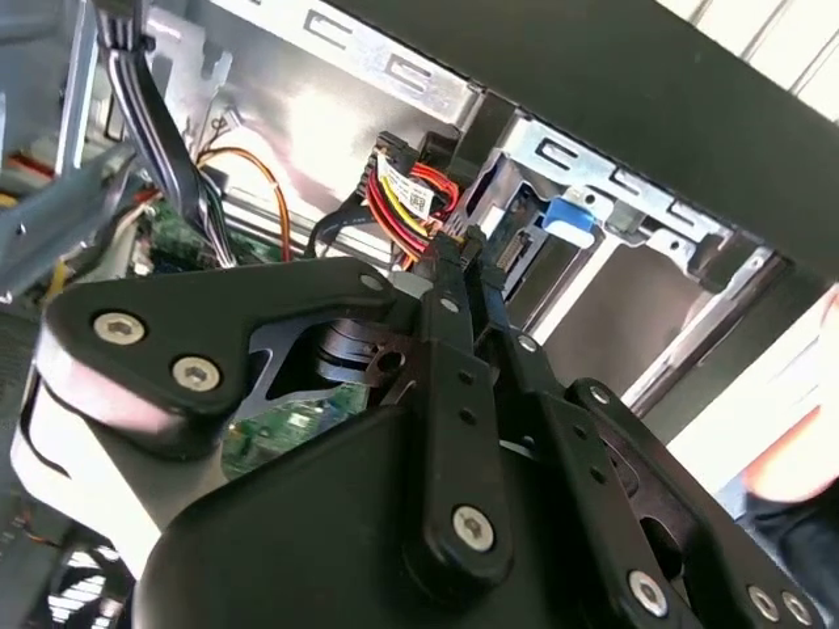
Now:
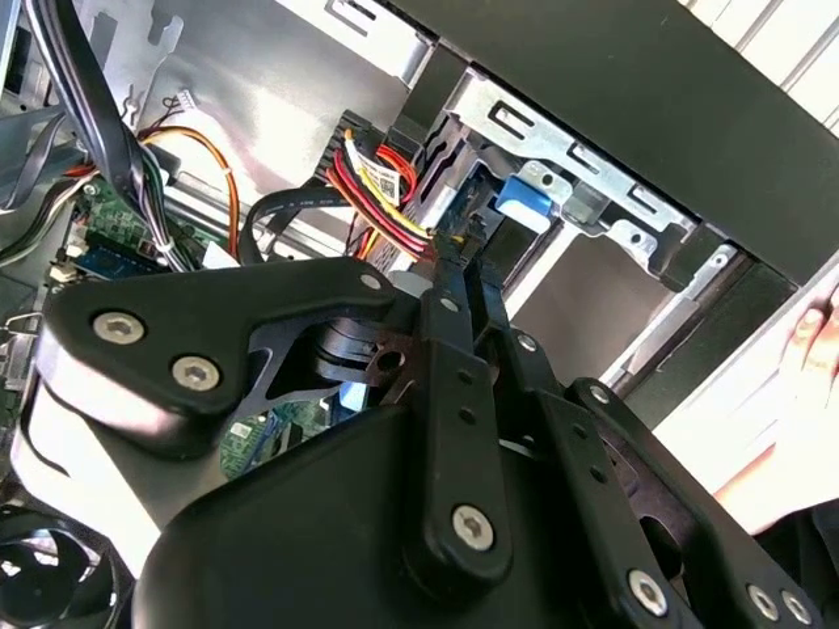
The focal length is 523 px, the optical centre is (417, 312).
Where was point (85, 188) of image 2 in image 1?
[147, 210]
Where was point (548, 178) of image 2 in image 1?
[591, 198]
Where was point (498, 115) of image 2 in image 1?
[545, 151]
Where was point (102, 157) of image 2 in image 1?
[176, 194]
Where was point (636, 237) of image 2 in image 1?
[675, 245]
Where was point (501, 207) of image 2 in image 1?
[548, 227]
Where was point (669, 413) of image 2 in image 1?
[710, 402]
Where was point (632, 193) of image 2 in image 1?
[671, 209]
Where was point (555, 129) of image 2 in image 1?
[597, 158]
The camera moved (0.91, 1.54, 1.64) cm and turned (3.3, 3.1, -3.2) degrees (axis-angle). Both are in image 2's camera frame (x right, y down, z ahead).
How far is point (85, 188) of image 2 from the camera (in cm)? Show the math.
In image 1: (147, 210)
Lens distortion: small
Without the rotation = (147, 210) rotated by (-3.3, -3.1, 3.2) degrees = (119, 222)
Disparity in x = 119 − 85 = 34 px
Pixels from centre = 119 − 417 = -298 px
Depth = (focal length × move right − pixels from centre × move ahead) / disparity = (523 × 0.91 − (-298) × 1.64) / 34 = (475.93 − (-488.72)) / 34 = 964.65 / 34 = 28.4 cm
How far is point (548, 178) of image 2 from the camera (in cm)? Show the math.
In image 1: (591, 198)
Lens distortion: small
Without the rotation = (591, 198) rotated by (-3.3, -3.1, 3.2) degrees = (564, 240)
Disparity in y = 240 − 178 = 62 px
Pixels from centre = 240 − 312 = -72 px
Depth = (focal length × move down − pixels from centre × move ahead) / disparity = (523 × 1.54 − (-72) × 1.64) / 62 = (805.42 − (-118.08)) / 62 = 923.5 / 62 = 14.9 cm
